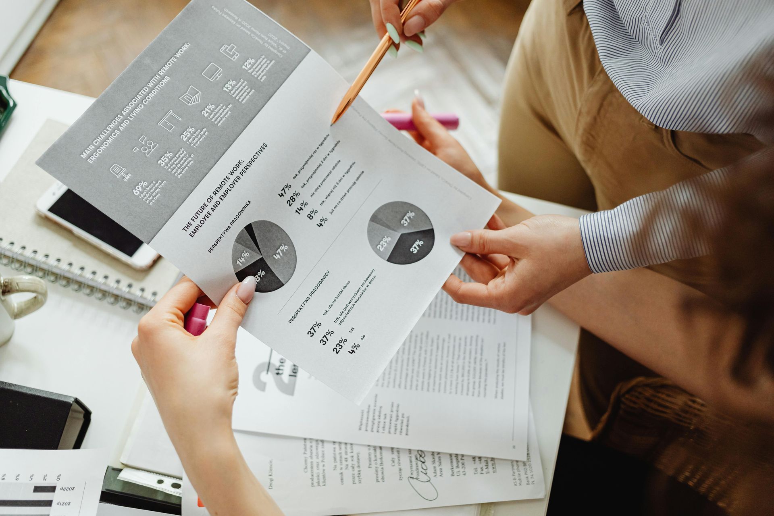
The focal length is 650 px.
Question: For this image, determine the depth of the printed report page at (411, 390). Report lengths in inches.
Answer: 21.6

Question: What's the distance between the pink highlighter at (409, 123) and the smartphone at (94, 226) in inches?
Answer: 11.7

Question: What's the depth to the pink highlighter at (409, 123) in inches?
Answer: 24.0

